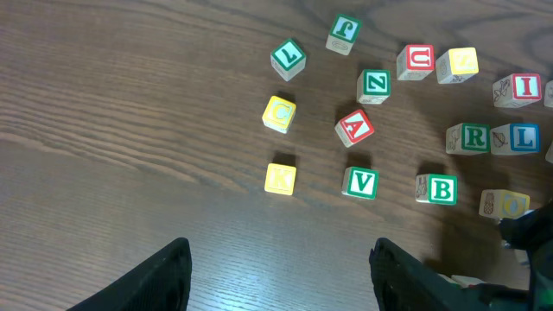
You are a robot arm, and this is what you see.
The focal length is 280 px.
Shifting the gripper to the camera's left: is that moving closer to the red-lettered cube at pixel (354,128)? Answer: no
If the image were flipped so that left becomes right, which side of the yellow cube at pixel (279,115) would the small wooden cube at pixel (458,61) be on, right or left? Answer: left
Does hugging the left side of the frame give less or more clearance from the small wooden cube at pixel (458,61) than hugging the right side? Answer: more
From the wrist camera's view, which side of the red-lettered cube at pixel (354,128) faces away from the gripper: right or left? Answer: right
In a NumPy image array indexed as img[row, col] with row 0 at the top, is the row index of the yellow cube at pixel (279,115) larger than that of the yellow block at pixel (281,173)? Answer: no
